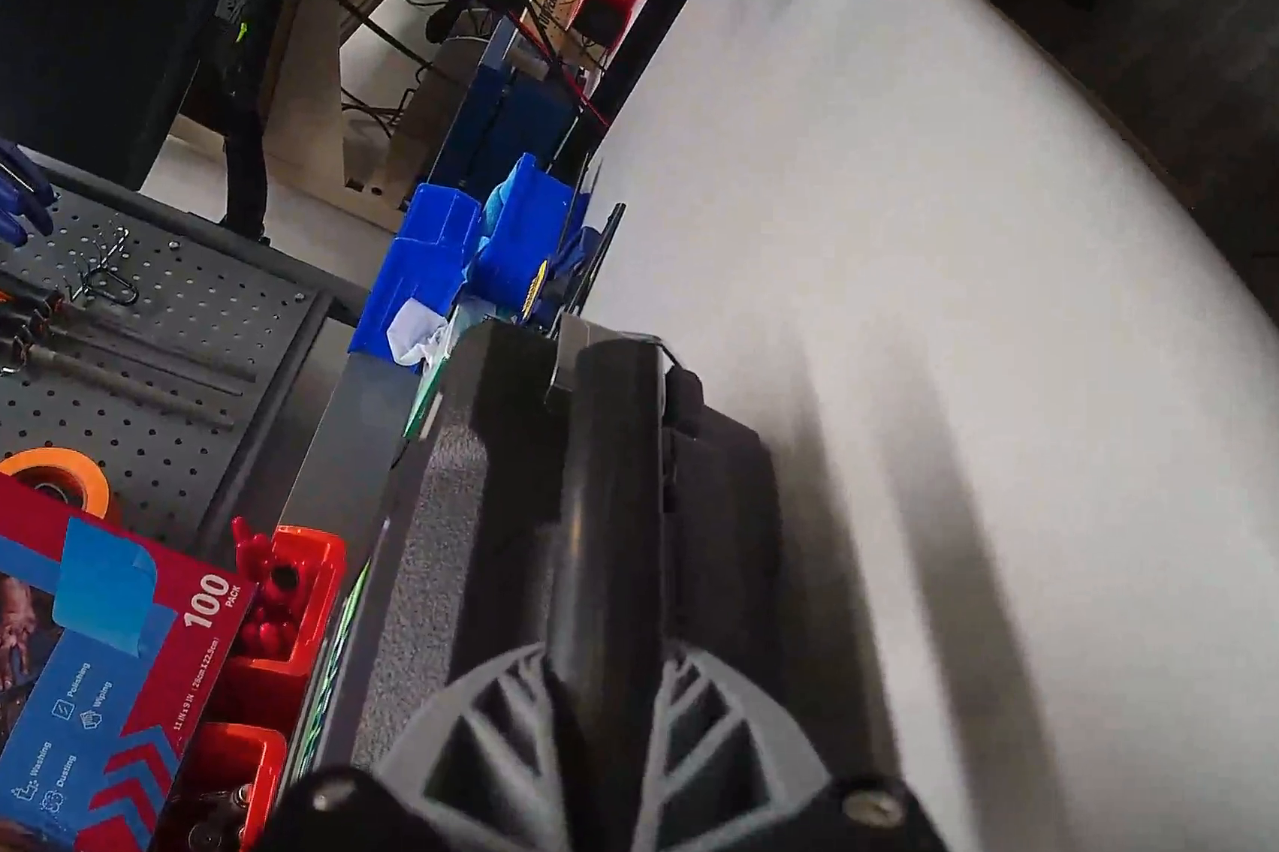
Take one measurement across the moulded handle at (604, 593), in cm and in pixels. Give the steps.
True size ≈ 2.0 cm
Edge pixels: (550, 593), (663, 593)
Size in the image = 663 - 550 = 113 px
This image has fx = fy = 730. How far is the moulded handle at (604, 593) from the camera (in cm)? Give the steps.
Depth = focal length · true size / size in the image = 730 · 2.0 / 113 = 12.9 cm
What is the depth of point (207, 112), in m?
0.703
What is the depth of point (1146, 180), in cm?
16.0
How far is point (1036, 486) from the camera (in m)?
0.154
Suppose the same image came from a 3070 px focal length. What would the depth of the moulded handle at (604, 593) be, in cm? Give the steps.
Depth = focal length · true size / size in the image = 3070 · 2.0 / 113 = 54.3 cm
